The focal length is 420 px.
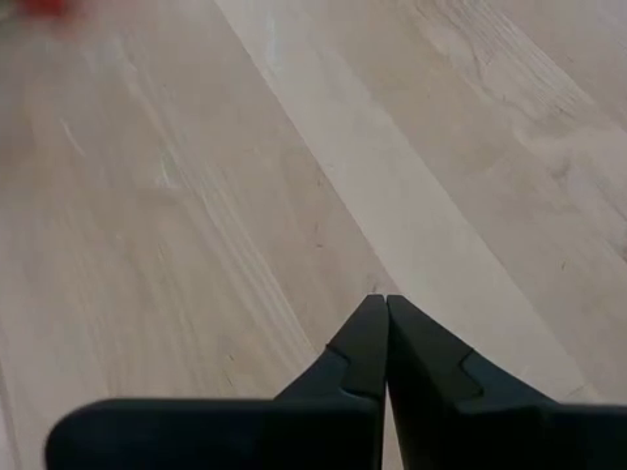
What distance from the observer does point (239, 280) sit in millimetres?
213

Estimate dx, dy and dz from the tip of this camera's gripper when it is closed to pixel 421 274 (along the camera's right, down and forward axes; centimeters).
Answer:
(3.2, 0.0, 8.9)

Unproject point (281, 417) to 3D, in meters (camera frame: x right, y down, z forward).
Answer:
(-0.003, 0.015, 0.035)

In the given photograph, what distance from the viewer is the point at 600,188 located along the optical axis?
0.20 m

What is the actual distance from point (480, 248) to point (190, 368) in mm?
148

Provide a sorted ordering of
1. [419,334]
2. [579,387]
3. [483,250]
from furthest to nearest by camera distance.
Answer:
[483,250] > [579,387] > [419,334]

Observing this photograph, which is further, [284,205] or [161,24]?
[161,24]

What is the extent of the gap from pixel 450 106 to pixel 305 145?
0.270 feet

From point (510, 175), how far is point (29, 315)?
25.6 cm

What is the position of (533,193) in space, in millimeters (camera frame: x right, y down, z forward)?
(109, -20, 200)

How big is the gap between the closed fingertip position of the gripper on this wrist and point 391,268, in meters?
0.09

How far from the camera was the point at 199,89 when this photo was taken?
263mm

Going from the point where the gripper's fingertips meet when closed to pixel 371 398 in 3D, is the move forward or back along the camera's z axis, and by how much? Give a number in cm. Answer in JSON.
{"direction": "back", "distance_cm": 5.1}

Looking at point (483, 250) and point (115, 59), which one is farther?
point (115, 59)

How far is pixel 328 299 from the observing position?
0.20 meters

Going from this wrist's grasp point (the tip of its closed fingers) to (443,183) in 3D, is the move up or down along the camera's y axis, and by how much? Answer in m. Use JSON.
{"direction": "up", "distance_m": 0.046}

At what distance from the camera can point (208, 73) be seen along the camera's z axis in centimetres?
26.6

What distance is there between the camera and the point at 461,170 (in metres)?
0.21

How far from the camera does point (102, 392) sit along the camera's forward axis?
20.6 cm

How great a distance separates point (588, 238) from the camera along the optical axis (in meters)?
0.19

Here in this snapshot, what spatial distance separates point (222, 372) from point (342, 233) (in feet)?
0.28

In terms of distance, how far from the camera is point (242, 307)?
0.681ft

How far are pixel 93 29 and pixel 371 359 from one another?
324mm

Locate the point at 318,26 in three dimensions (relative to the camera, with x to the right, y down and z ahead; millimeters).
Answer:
(3, -130, 265)

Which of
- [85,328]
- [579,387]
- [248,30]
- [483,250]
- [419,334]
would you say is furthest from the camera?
[248,30]

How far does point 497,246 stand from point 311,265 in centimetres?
9.0

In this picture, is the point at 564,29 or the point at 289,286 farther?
the point at 564,29
